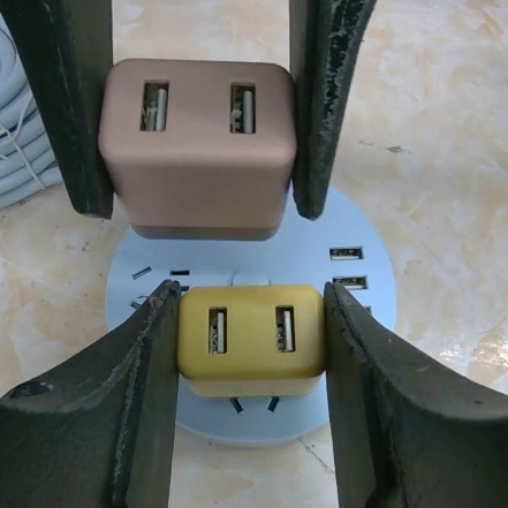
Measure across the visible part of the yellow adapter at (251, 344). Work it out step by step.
Physical span ≈ 3.0 cm
Opposite edges: (251, 286), (251, 395)
Span in the image = 395 − 286 = 109 px
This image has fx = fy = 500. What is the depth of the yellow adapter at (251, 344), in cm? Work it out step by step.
Distance = focal length × physical span ÷ span in the image = 500 × 3.0 ÷ 109 = 13.8 cm
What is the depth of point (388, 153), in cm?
24.6
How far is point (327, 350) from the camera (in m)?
0.132
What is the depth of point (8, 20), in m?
0.080
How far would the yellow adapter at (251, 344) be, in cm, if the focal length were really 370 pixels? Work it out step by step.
Distance = focal length × physical span ÷ span in the image = 370 × 3.0 ÷ 109 = 10.2 cm
